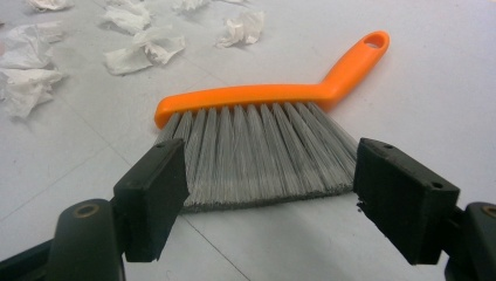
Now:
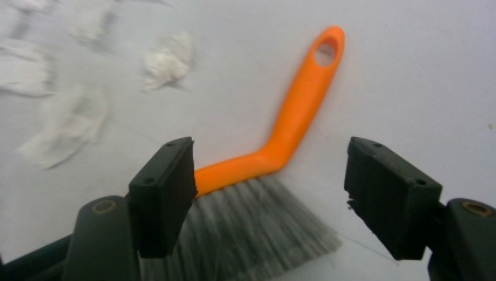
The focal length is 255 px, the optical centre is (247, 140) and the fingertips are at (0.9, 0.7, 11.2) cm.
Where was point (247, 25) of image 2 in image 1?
[308, 27]
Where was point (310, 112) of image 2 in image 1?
[357, 75]
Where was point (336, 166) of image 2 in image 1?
[377, 128]
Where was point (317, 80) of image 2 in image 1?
[366, 55]
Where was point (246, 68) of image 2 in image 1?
[303, 49]
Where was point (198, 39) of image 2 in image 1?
[267, 27]
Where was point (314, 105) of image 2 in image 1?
[361, 71]
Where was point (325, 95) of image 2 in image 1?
[371, 70]
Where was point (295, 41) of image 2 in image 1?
[347, 41]
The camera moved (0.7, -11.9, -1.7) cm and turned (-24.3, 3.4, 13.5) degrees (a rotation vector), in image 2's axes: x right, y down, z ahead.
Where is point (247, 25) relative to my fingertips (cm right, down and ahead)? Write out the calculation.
Match in image 1: (308, 27)
Lens distortion: small
With the camera's turn undone = (308, 27) rotated by (24.3, -3.4, -13.5) degrees = (258, -157)
Disparity in y = -157 - 25 = -182 px
Pixels from centre = -157 - 140 = -297 px
Depth = (focal length * move down - pixels from centre * move ahead) / disparity = (255 * (-11.9) - (-297) * (-1.7)) / (-182) = (-3034.5 - 504.9) / (-182) = -3539.4 / (-182) = 19.4 cm
Right of the camera = (x - centre x) * depth / focal length = (247 - 247) * 19.4 / 255 = 0.0 cm
Down from the camera = (y - centre y) * depth / focal length = (25 - 140) * 19.4 / 255 = -8.7 cm
Offset = (right, down, depth) - fingertips = (0.0, -8.7, 19.4) - (0.9, 0.7, 11.2) = (-0.9, -9.4, 8.2) cm
Between the fingers? no
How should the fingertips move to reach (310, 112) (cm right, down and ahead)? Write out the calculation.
Match in image 1: (357, 75)
Lens distortion: small
With the camera's turn undone = (357, 75) rotated by (24.3, -3.4, -13.5) degrees = (329, -90)
Disparity in y = -90 - 112 = -202 px
Pixels from centre = -90 - 140 = -230 px
Depth = (focal length * move down - pixels from centre * move ahead) / disparity = (255 * (-11.9) - (-230) * (-1.7)) / (-202) = (-3034.5 - 391) / (-202) = -3425.5 / (-202) = 17.0 cm
Right of the camera = (x - centre x) * depth / focal length = (310 - 247) * 17.0 / 255 = 4.2 cm
Down from the camera = (y - centre y) * depth / focal length = (112 - 140) * 17.0 / 255 = -1.9 cm
Offset = (right, down, depth) - fingertips = (4.2, -1.9, 17.0) - (0.9, 0.7, 11.2) = (3.3, -2.6, 5.8) cm
Between the fingers? no
